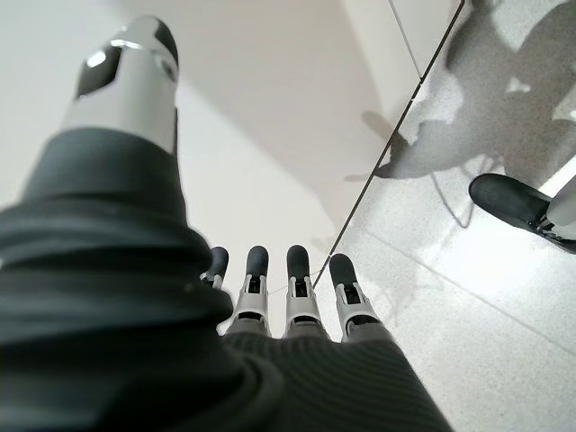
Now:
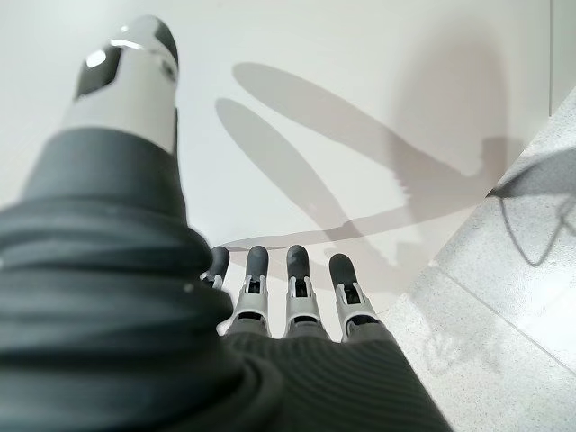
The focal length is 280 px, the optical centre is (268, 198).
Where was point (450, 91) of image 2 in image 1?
[308, 50]
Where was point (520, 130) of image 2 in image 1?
[395, 91]
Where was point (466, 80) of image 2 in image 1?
[321, 40]
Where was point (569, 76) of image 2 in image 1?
[428, 38]
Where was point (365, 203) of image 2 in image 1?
[256, 164]
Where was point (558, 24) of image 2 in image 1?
out of view
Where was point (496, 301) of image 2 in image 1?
[406, 246]
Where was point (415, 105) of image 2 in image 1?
[275, 63]
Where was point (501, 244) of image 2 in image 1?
[403, 196]
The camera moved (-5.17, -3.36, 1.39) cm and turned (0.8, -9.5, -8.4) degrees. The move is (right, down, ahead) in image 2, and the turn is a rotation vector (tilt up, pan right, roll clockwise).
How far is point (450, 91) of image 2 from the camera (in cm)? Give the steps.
In image 1: (308, 50)
Lens distortion: too large to triangulate
Depth by eye: about 23.8 cm
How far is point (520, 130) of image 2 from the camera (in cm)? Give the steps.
In image 1: (395, 91)
Lens distortion: too large to triangulate
Depth by eye: about 39.6 cm
